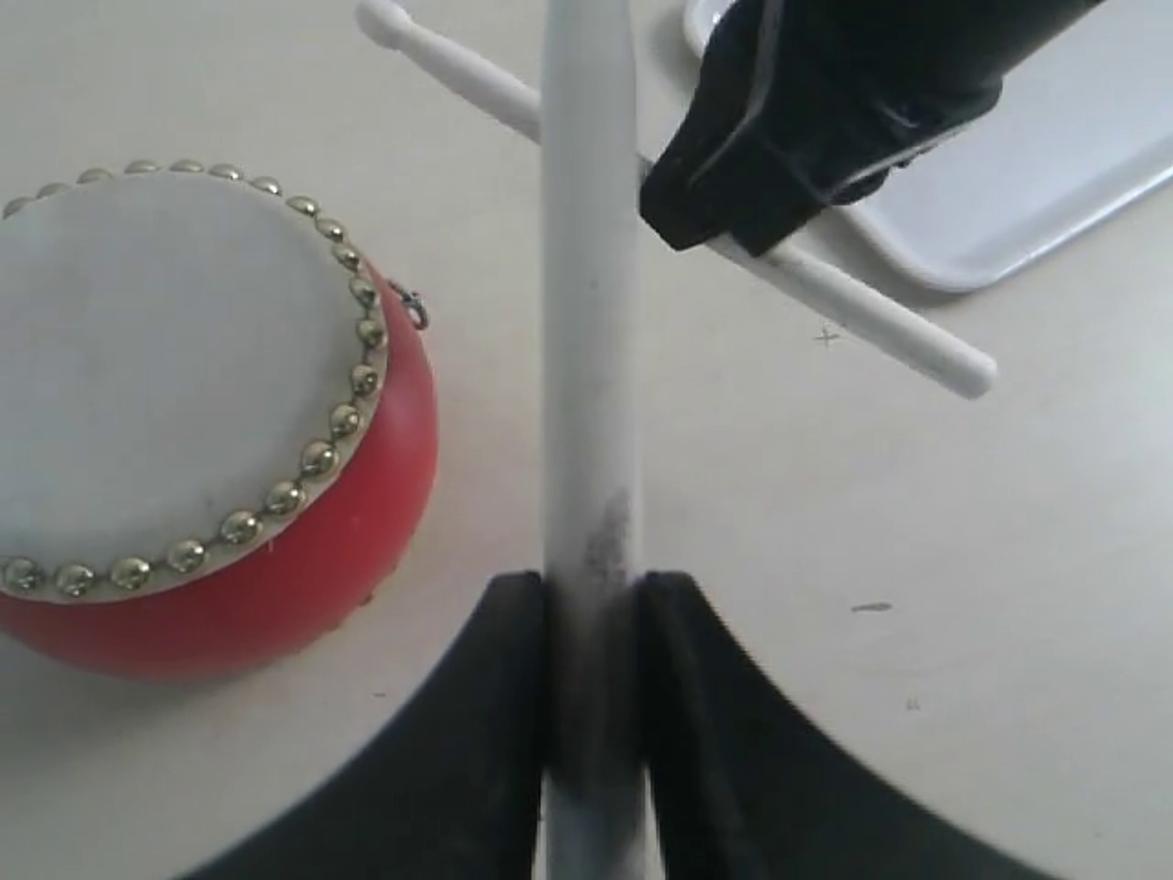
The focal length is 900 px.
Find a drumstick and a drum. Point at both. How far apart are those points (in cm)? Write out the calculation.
Drumstick: pixel (809, 279), depth ~ 21.9 cm
Drum: pixel (217, 402), depth ~ 21.5 cm
Gap across the image ~ 14.5 cm
Depth gap = 21.9 - 21.5 = 0.4 cm
Straight-line distance = sqrt(gap across the image**2 + depth gap**2) = sqrt(14.5**2 + 0.4**2) = 14.5 cm
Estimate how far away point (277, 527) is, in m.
0.212
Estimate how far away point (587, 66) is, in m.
0.118
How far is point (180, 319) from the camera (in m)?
0.225
